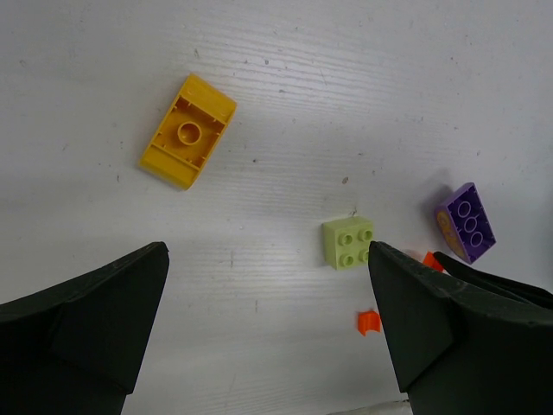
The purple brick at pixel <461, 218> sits 19.4 centimetres from the gripper's fingertips.
